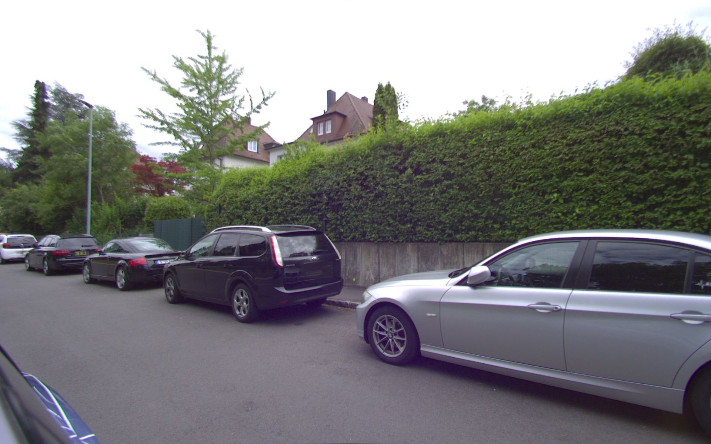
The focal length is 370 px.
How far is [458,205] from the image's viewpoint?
718 cm

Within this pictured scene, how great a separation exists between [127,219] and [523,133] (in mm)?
27236

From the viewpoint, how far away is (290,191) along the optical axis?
10418 mm

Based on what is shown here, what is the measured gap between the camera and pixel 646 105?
17.9 feet

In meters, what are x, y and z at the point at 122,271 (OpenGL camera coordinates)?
(-5.87, -1.28, -9.51)

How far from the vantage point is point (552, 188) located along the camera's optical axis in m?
6.04

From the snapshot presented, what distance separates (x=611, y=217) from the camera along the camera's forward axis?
5601mm

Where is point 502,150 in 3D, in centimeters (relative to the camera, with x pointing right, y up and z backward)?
(277, 124, -673)

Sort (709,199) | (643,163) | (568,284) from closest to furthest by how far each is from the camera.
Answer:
(568,284) → (709,199) → (643,163)

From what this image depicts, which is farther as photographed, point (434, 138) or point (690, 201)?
point (434, 138)

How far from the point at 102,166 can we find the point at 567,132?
25337mm

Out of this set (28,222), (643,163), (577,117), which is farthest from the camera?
(28,222)

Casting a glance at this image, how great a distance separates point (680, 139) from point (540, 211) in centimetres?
201

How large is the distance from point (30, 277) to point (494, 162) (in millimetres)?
15480

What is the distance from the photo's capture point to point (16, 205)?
1059 inches

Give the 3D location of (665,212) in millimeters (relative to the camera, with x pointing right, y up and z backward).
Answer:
(4439, 119, -5197)

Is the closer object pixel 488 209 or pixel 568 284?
pixel 568 284

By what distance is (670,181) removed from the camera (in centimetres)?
516

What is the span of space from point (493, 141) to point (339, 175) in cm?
384

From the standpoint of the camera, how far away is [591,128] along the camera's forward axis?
5.85 meters

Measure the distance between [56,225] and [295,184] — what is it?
23.9 meters

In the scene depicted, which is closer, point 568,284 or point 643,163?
point 568,284

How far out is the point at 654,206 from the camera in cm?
536
